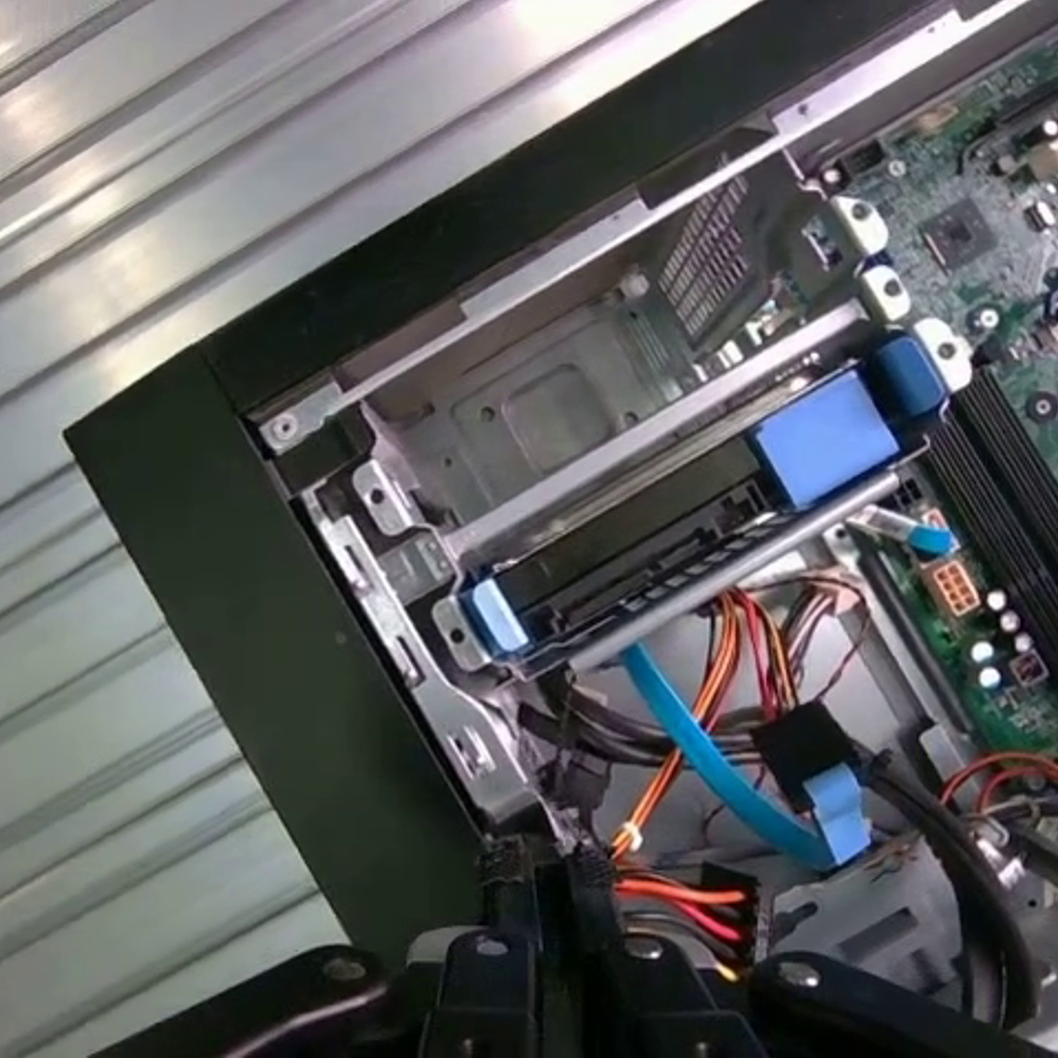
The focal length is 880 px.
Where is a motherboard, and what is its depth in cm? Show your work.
Pixel: (1028, 195)
Edges: (999, 67), (999, 747)
Apparent size = 747 - 67 = 680 px
Physical size ≈ 25.9 cm
Distance from the camera = focal length × physical size / apparent size = 880 × 25.9 / 680 = 33.5 cm
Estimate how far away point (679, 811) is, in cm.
34.7
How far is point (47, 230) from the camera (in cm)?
36.9
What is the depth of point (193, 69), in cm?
36.5
